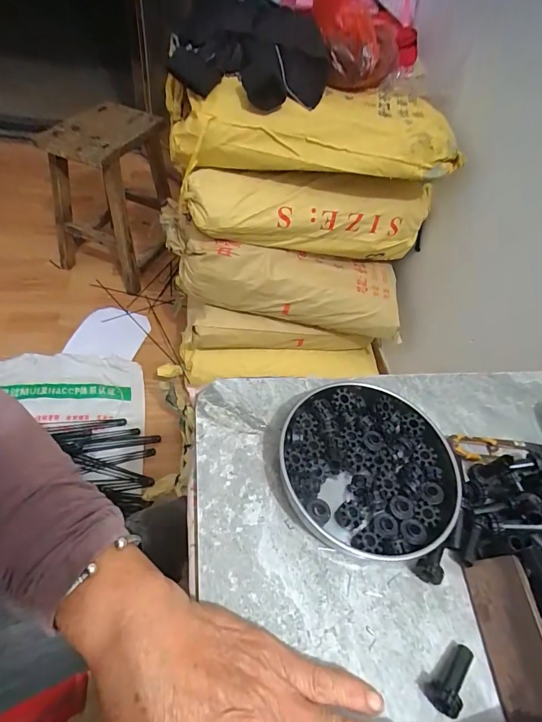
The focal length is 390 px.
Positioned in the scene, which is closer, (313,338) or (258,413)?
(258,413)

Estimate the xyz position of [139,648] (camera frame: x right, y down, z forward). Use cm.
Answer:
(-6.7, 14.7, 19.9)

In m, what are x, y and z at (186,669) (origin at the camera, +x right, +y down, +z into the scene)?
(-0.043, 0.157, 0.199)

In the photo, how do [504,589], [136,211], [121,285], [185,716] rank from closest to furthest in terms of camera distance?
[185,716] < [504,589] < [121,285] < [136,211]

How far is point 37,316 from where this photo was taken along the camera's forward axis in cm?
146.8

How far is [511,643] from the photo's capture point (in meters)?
0.248

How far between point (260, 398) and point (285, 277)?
70.7 cm

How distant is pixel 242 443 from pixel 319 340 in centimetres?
89.2

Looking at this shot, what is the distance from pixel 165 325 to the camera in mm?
1536

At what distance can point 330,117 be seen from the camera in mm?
831

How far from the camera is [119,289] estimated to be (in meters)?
1.594

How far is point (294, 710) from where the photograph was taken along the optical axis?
20.1 centimetres

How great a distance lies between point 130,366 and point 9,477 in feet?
3.536

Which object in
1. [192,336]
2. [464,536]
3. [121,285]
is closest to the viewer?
[464,536]

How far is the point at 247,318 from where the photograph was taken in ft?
3.604

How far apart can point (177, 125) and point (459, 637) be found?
99.4 centimetres

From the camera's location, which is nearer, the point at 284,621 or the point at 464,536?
the point at 284,621

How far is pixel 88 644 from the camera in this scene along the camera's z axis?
0.199m

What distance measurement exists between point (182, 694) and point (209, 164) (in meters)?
0.905

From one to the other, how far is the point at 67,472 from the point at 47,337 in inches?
55.23

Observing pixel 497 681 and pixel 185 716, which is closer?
pixel 185 716

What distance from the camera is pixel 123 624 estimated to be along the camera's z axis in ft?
0.662

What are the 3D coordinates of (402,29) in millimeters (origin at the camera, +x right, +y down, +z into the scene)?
(367, -929, 1090)
